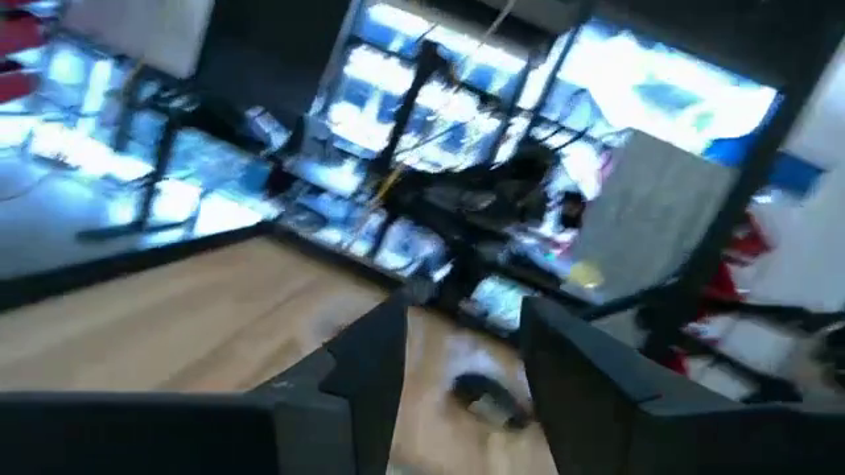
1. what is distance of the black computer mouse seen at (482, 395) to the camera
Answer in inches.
19.8
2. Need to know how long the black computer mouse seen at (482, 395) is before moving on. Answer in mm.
98
